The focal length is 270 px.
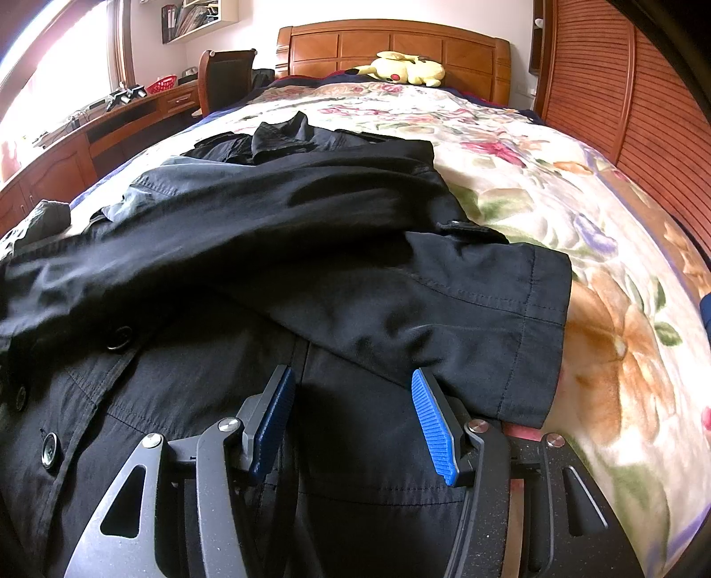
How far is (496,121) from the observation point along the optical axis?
729mm

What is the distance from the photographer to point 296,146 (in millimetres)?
343

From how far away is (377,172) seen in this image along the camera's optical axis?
177 mm

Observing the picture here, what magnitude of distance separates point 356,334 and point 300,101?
114.0 cm

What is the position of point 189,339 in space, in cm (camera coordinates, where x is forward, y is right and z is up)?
(13.0, -9.0, -2.0)

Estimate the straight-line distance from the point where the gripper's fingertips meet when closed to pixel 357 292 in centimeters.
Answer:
4.4

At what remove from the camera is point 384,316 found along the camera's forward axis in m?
0.130

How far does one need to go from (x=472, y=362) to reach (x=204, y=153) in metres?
0.499

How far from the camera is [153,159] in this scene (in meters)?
0.524

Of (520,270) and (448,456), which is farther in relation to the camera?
(520,270)

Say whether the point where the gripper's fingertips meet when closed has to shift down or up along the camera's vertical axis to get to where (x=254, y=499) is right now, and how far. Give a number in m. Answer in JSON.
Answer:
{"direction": "down", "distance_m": 0.039}

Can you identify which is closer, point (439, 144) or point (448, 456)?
point (448, 456)

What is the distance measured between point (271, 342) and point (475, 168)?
0.352 metres

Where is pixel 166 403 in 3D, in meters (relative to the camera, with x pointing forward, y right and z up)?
(0.103, -0.090, -0.048)

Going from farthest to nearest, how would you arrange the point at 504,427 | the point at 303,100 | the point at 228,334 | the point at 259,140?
the point at 303,100, the point at 259,140, the point at 228,334, the point at 504,427

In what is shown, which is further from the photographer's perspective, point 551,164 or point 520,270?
point 551,164

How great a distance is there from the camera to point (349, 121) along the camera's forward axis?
59.0 centimetres

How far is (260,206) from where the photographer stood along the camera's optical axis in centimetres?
16.8

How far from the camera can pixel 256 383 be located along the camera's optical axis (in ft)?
0.382

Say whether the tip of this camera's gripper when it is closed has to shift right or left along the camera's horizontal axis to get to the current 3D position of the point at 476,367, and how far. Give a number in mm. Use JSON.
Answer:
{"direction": "right", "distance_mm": 51}

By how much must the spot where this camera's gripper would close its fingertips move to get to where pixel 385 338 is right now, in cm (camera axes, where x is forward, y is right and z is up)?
(-0.7, 1.3, 2.1)

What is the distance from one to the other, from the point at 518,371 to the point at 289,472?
104 mm

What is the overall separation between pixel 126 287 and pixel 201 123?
1.053m

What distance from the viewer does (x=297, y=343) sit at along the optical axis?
0.431 feet

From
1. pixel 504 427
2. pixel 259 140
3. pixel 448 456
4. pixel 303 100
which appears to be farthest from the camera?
pixel 303 100

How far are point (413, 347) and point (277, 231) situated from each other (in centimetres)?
9.7

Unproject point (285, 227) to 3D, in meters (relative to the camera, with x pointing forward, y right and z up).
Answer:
(0.150, -0.039, 0.044)
